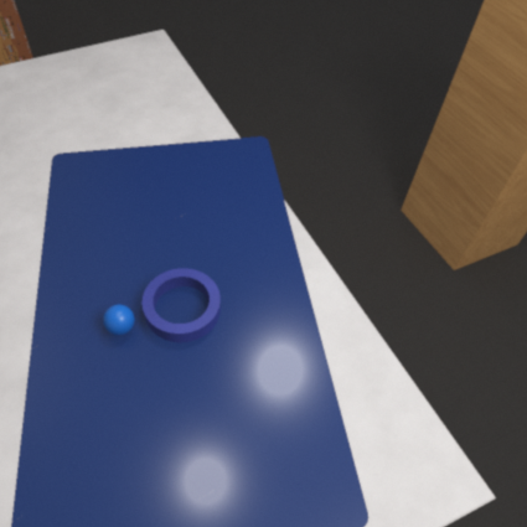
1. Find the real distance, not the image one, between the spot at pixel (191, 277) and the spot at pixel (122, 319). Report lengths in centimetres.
11.4 cm.
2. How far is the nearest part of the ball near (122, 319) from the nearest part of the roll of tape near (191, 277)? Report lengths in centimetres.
1.4 cm.
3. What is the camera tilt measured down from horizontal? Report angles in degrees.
52 degrees.
